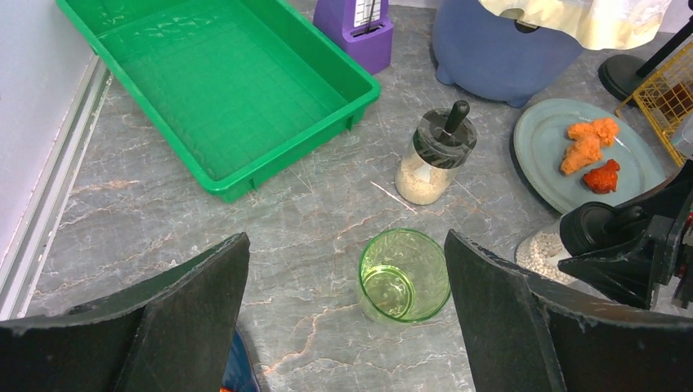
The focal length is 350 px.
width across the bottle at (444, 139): 2.3in
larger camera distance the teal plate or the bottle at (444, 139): the teal plate
